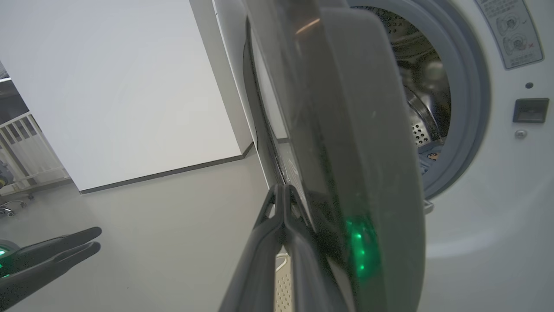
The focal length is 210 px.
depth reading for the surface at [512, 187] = 176 mm
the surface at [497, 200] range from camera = 190 mm
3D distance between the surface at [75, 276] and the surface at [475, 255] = 1224 mm
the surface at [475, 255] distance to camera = 214 mm
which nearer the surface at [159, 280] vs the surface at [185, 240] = the surface at [159, 280]
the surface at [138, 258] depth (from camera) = 824 mm
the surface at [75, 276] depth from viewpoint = 804 mm
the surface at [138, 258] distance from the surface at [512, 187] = 1061 mm
